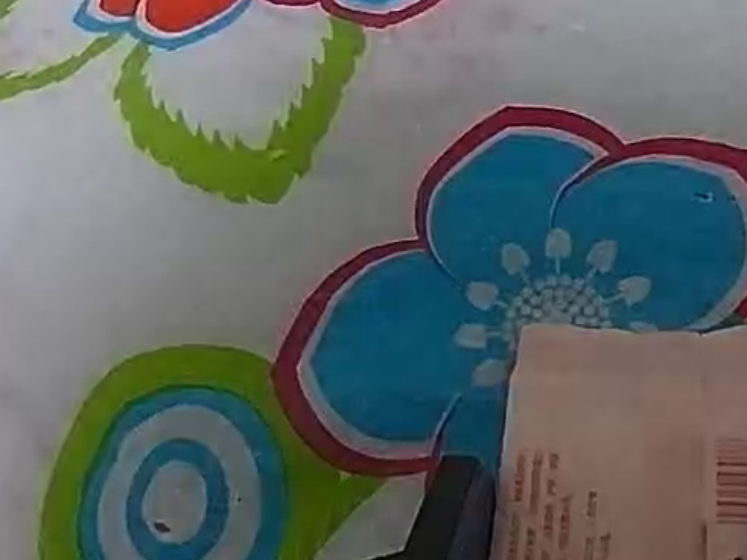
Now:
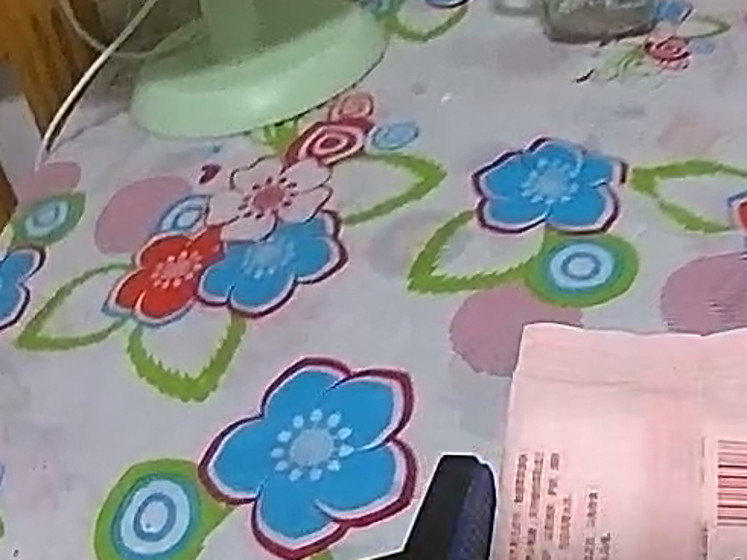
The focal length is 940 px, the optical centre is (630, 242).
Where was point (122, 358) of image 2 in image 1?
[106, 109]
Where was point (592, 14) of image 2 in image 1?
out of view
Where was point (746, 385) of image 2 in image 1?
moved
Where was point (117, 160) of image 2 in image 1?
out of view
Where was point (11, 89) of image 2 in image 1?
out of view
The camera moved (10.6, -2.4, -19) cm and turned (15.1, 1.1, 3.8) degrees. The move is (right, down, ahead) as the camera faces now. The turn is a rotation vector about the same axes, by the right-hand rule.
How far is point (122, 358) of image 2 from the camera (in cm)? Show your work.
In image 1: (106, 109)
Lens distortion: too large to triangulate
Estimated depth ≈ 36.6 cm
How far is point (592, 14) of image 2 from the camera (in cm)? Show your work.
In image 1: out of view, so can't triangulate
Estimated depth ≈ 56.0 cm
